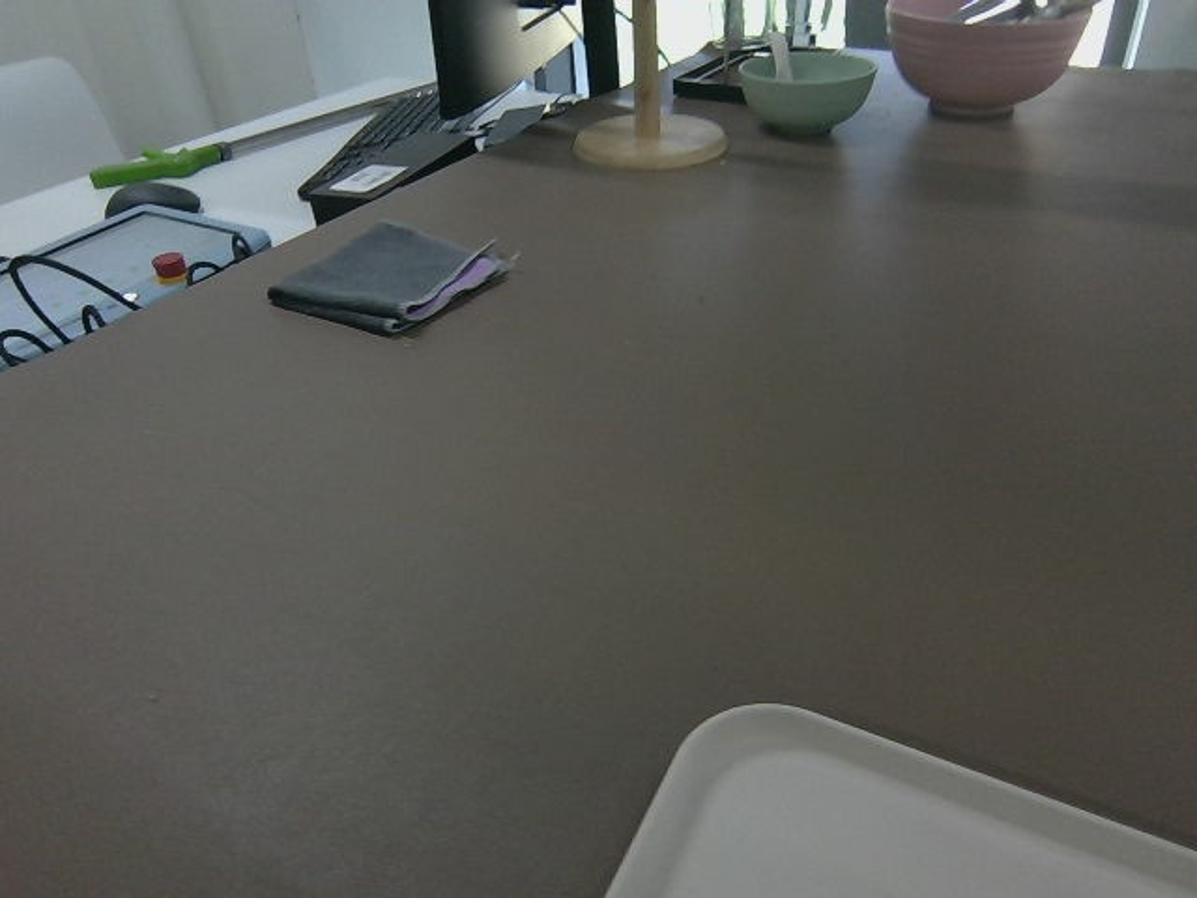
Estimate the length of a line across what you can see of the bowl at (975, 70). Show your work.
True size ≈ 16.2 cm
Opposite edges: (893, 53), (1066, 66)
Apparent size = sqrt((1066 - 893)^2 + (66 - 53)^2) = 173 px
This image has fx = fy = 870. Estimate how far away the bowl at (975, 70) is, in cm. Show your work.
Distance = focal length * true size / apparent size = 870 * 16.2 / 173 = 81.5 cm
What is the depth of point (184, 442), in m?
0.469
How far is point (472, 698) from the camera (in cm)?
32.0
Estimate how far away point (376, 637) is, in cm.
34.7
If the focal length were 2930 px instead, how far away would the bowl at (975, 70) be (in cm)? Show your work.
Distance = focal length * true size / apparent size = 2930 * 16.2 / 173 = 274.4 cm
